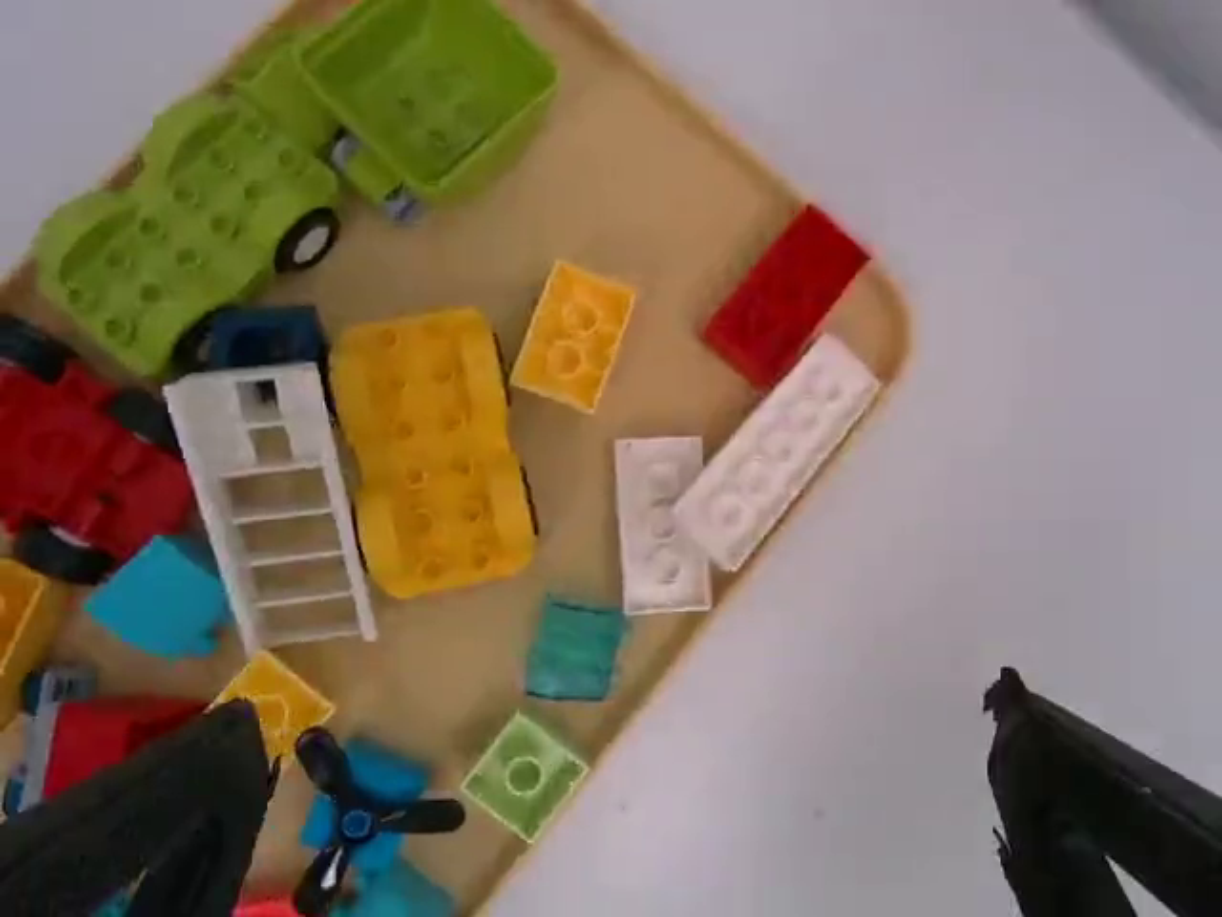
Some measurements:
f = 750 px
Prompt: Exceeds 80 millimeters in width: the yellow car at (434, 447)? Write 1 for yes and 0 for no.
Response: 0

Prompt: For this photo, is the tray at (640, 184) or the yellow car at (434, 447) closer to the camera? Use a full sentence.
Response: Comparing the tray at (640, 184) and the yellow car at (434, 447), the smaller distance from the camera belongs to the yellow car.

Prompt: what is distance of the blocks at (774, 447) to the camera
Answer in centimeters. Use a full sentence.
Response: The z-distance from the camera to the blocks at (774, 447) is 27.9 centimeters.

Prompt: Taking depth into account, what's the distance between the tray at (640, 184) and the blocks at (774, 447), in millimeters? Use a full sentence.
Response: The estimated distance from the blocks at (774, 447) to the tray at (640, 184) is 118 millimeters.

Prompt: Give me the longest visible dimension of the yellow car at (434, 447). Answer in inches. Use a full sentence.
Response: At full length, the yellow car at (434, 447) measures close to 3.8 inches.

